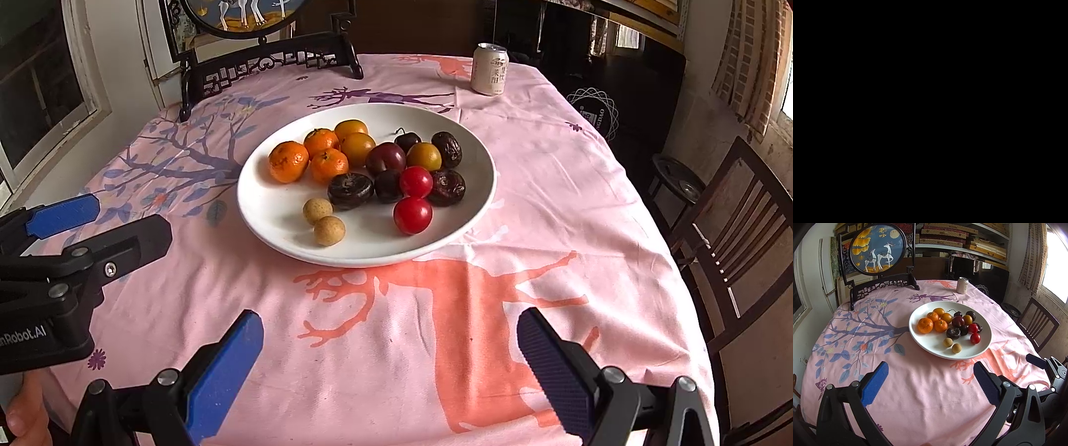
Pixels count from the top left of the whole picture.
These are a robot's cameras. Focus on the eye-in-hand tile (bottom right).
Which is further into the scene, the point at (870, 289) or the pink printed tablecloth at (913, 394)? The point at (870, 289).
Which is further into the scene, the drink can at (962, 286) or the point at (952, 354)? The drink can at (962, 286).
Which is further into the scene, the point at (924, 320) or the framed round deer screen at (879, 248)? The framed round deer screen at (879, 248).
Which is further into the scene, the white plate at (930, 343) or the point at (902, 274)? The point at (902, 274).
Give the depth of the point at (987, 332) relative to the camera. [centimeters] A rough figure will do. Approximately 29 cm.
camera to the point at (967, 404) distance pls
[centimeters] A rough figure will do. Approximately 17 cm.
